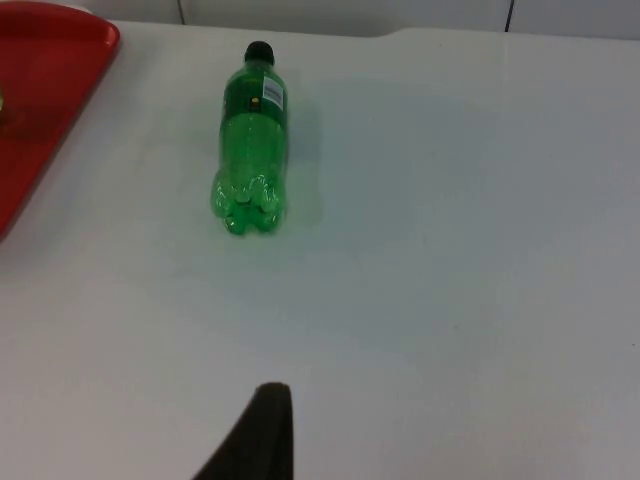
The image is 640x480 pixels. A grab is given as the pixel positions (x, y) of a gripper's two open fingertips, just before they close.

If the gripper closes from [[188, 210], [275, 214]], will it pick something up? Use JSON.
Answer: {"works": false, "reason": "slips"}

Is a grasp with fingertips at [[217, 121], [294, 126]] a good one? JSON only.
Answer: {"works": true}

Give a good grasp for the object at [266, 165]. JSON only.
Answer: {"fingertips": [[209, 145], [298, 145]]}

